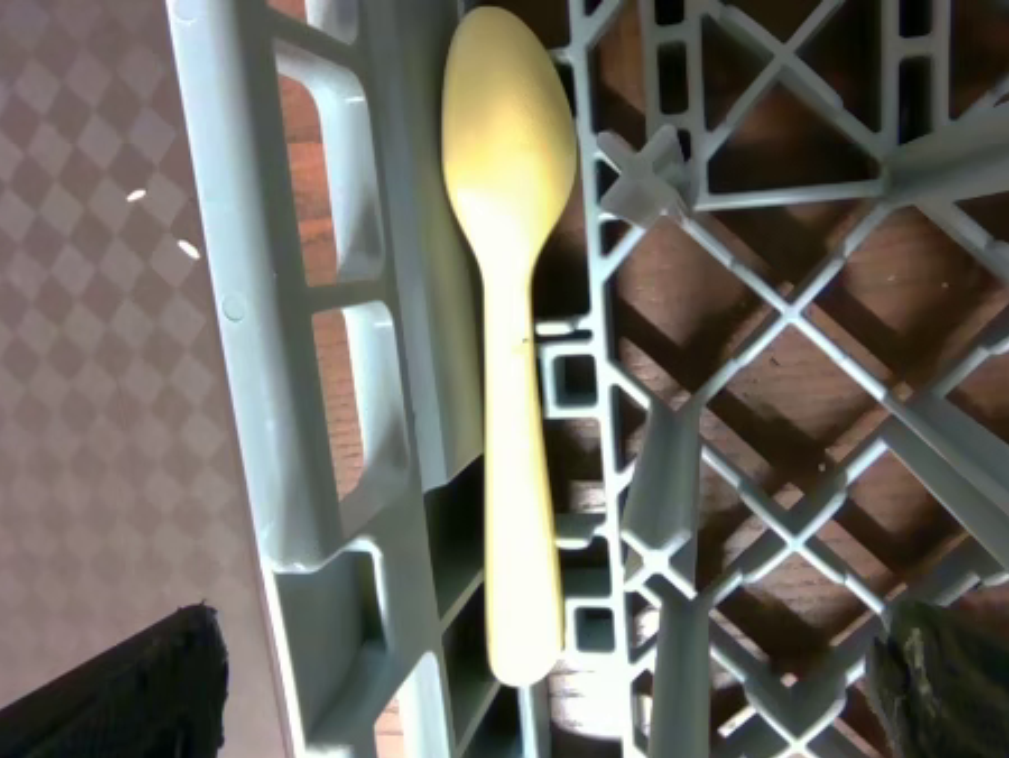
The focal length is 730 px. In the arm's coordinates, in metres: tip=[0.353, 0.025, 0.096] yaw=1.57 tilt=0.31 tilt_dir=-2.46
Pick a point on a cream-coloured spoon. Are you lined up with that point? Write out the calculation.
Cream-coloured spoon: at (510, 144)
Going straight down, the gripper lands at: (614, 476)
Gap right in the picture ≈ -0.021 m
Gap up in the picture ≈ 0.076 m
Picture right, in the arm's axes = (cos(yaw), sin(yaw)) = (cos(1.57), sin(1.57)) = (0.001, 1.000)
Picture up, in the arm's axes = (-sin(yaw), cos(yaw)) = (-1.000, 0.001)
Move = gap right × picture right + gap up × picture up = -0.021 × (0.001, 1.000) + 0.076 × (-1.000, 0.001) = (-0.076, -0.021) m
Target = tip + move = (0.353, 0.025) + (-0.076, -0.021) = (0.277, 0.004) m
Distance to move = √((-0.076)² + (-0.021)²) = 0.079 m
Lined up (within 0.02 m)? 0.079 ≥ 0.02, so no
